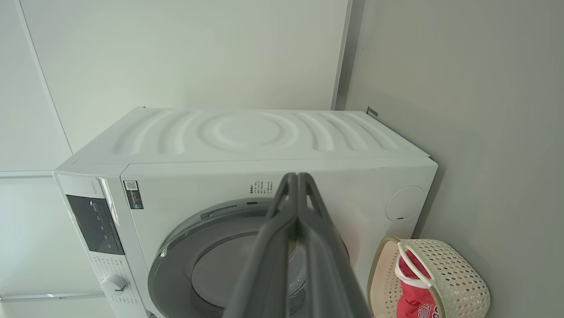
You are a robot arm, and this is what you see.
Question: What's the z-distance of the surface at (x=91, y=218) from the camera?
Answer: 489 mm from the camera.

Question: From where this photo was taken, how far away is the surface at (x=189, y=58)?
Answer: Somewhere near 910 mm.

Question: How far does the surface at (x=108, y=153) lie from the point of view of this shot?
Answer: 517 mm or so.

